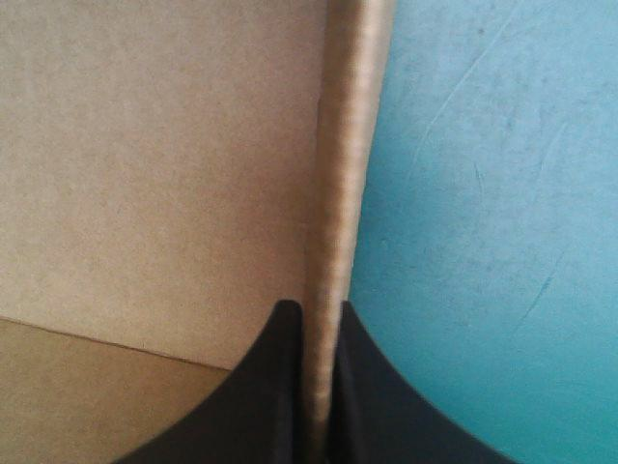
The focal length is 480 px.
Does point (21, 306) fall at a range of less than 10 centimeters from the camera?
no
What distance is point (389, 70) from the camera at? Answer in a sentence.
Seen from the camera, point (389, 70) lies at a depth of 19.3 centimeters.
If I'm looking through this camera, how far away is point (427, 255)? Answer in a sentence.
The distance from the camera to point (427, 255) is 20.5 centimeters.
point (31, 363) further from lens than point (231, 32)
yes
